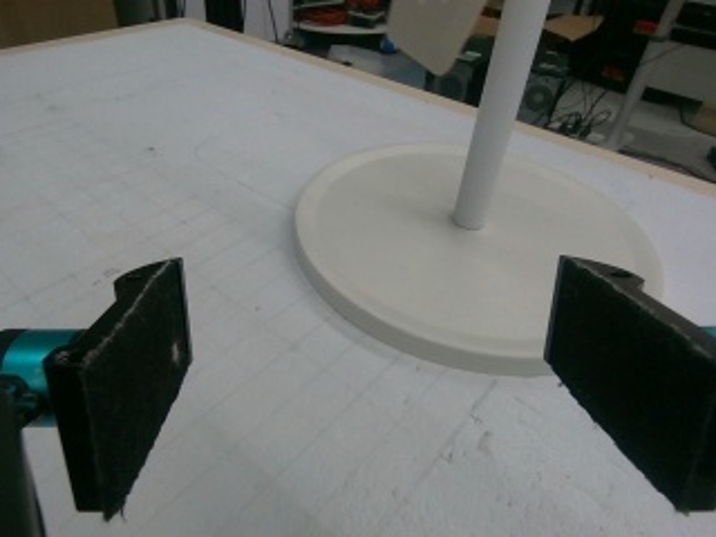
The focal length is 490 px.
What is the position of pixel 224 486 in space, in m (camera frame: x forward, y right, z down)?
(0.169, -0.047, 0.077)

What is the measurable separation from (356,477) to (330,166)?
0.213 meters

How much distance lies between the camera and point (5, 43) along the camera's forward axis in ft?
4.876

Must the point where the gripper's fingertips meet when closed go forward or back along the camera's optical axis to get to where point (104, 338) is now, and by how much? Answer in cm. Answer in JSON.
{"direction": "back", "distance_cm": 4.5}

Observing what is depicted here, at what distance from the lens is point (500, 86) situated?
23.8 cm

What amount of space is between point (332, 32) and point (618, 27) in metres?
1.410

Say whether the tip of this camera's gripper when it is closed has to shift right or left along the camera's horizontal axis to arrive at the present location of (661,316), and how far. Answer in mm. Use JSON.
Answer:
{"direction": "right", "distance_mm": 46}

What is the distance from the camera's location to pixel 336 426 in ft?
0.631

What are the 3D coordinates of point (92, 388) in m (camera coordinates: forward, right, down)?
(0.062, -0.035, 0.016)

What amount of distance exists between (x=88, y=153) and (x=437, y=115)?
29.5 cm

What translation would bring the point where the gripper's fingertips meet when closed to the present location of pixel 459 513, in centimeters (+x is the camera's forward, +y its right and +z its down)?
(5.9, 3.6, 7.9)

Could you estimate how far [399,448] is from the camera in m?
0.188

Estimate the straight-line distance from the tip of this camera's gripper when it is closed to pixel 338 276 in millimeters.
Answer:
132

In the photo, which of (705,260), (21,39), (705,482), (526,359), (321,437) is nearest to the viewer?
(705,482)

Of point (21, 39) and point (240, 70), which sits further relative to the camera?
point (21, 39)

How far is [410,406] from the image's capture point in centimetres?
20.4

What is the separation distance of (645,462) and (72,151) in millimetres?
388

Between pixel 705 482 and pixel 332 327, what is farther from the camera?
pixel 332 327

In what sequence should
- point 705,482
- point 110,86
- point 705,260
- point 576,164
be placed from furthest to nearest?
point 110,86, point 576,164, point 705,260, point 705,482

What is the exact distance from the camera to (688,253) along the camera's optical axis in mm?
309

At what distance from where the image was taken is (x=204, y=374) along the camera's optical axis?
20.5cm

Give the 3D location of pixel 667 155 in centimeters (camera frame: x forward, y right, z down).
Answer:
(202.8, 122.5, -45.0)

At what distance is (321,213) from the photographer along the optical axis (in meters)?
0.286

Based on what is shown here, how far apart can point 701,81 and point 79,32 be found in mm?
2105

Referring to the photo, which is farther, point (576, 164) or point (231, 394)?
point (576, 164)

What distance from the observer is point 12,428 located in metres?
0.053

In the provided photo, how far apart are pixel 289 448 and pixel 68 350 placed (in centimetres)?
13.3
